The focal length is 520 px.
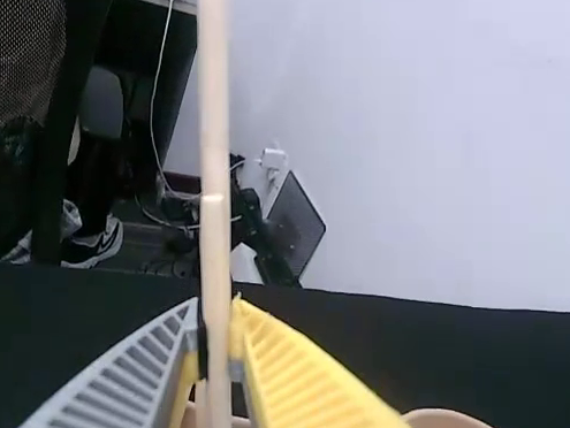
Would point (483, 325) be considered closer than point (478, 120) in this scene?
Yes

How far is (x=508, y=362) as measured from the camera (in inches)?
21.77

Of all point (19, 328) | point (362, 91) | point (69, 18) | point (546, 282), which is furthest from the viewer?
point (362, 91)

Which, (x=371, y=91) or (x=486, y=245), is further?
(x=371, y=91)

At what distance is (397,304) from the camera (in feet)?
1.839

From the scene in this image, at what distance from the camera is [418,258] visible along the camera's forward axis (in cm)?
105.8

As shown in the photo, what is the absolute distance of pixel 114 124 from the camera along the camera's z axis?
33.75 inches

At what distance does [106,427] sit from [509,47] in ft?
3.114

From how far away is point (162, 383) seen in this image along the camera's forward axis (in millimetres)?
95

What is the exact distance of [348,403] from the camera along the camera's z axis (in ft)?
0.303

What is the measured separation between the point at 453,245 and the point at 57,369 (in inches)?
30.88

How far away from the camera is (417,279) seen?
1.059 m

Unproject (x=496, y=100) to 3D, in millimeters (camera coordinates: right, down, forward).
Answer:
(349, -188, 908)

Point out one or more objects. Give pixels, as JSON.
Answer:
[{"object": "single wooden chopstick", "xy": [215, 119]}]

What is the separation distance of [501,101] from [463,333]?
0.483m

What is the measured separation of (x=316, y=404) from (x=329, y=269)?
126.4 centimetres

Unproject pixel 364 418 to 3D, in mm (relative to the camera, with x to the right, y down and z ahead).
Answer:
(13, 34, 89)

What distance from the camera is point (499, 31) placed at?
2.985ft
